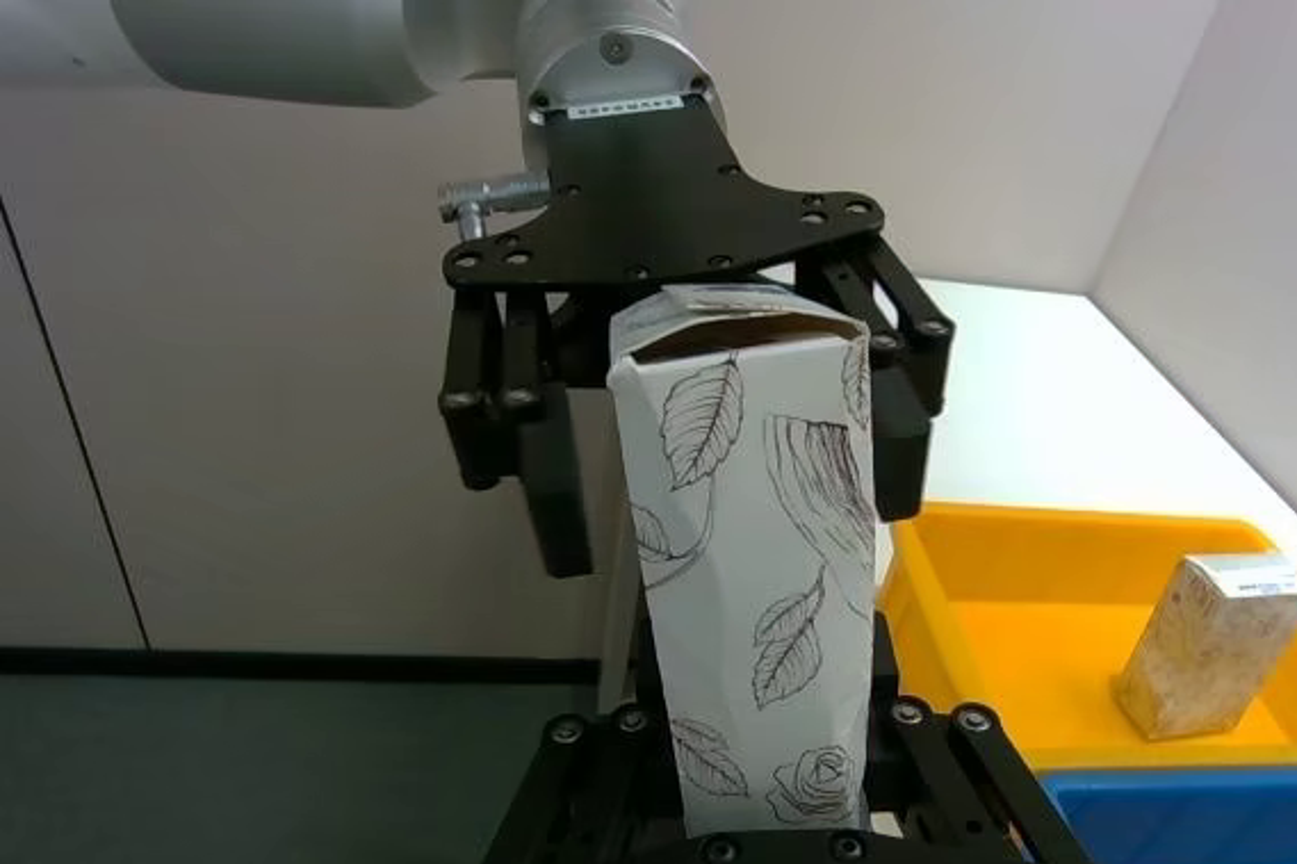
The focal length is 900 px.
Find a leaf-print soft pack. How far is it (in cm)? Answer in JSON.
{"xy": [741, 422], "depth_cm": 12.2}
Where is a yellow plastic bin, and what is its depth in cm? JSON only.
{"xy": [1015, 609], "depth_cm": 55.1}
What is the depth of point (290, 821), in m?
1.078
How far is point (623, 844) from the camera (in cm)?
14.1
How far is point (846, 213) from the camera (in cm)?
17.5
